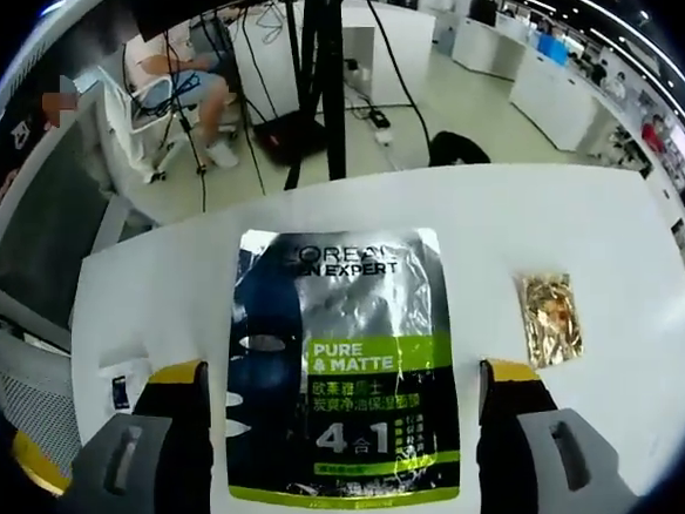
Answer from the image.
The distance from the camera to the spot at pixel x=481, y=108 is 1.719 m.
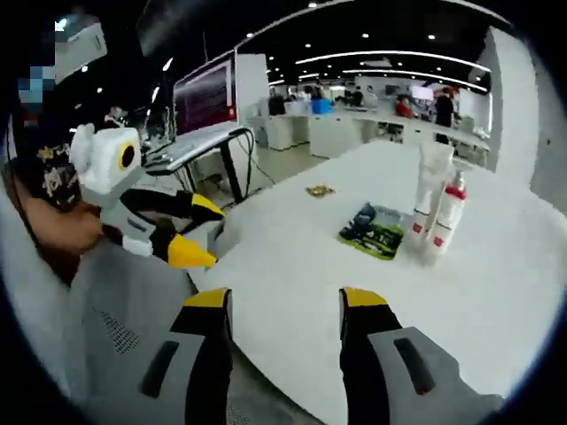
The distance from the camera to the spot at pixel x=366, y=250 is 0.300 m.
